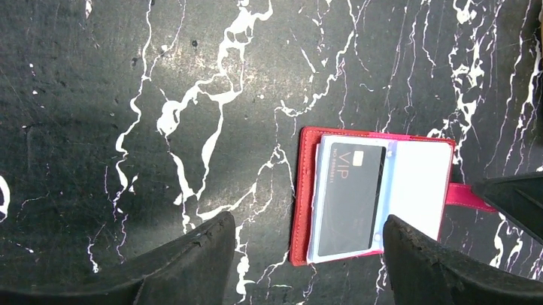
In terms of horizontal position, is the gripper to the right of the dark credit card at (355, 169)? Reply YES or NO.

NO.

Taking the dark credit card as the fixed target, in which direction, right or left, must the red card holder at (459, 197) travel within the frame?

Left.

